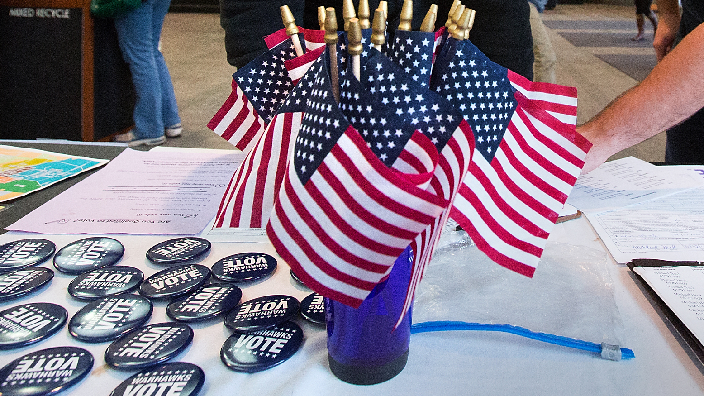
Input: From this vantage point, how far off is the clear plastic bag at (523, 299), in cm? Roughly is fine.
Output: In camera coordinates, the clear plastic bag at (523, 299) has a depth of 54 cm.
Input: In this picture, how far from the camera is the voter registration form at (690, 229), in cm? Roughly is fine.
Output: In camera coordinates, the voter registration form at (690, 229) has a depth of 68 cm.
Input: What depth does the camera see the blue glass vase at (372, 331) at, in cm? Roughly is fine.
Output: The camera depth at the blue glass vase at (372, 331) is 44 cm.
